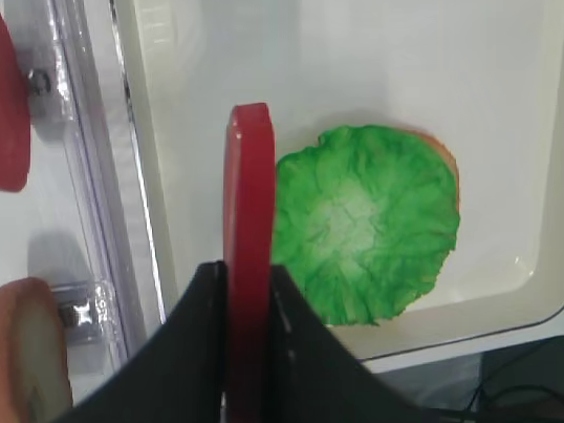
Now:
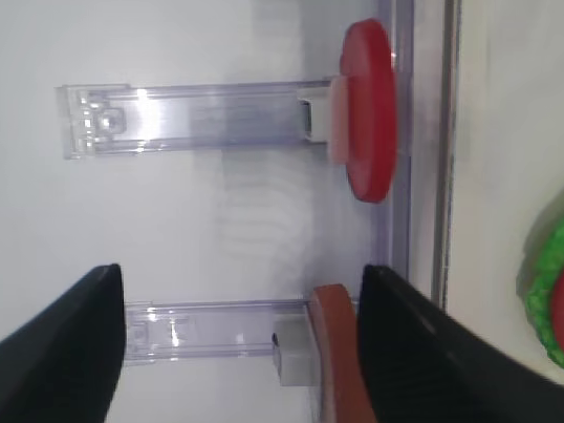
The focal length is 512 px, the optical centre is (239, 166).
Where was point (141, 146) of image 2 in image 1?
out of view
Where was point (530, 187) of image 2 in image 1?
hidden
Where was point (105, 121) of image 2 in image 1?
out of view
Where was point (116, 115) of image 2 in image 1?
out of view
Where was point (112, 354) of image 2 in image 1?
on the gripper
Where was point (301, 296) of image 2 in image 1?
hidden
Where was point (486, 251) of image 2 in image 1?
[212, 216]
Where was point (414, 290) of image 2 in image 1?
on the gripper
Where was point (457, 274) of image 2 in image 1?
[186, 244]
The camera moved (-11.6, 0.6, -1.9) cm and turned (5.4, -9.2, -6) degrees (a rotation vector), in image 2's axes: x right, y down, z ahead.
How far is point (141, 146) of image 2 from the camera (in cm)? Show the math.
Match in image 1: out of view, so can't triangulate
Depth by eye: about 28.2 cm
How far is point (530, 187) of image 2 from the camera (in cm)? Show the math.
Match in image 1: hidden, so can't triangulate
Depth by eye: about 28.8 cm
